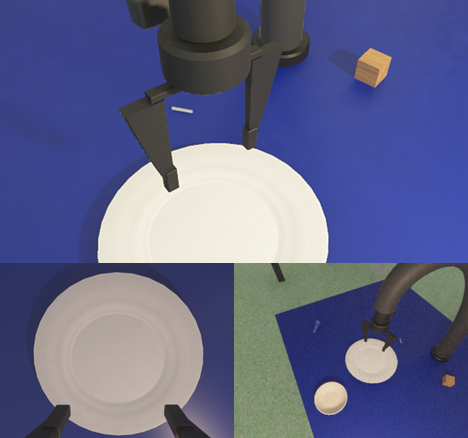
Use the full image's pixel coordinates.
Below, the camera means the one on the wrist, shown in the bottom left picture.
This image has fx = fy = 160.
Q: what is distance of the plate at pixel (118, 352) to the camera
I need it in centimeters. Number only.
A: 24.0
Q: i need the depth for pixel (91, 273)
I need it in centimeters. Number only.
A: 22.0
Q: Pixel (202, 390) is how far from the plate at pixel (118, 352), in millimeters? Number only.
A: 148
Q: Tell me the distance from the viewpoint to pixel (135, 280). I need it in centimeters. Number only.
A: 20.6
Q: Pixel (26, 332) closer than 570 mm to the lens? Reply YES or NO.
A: YES
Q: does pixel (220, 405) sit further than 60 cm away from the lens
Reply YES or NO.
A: NO
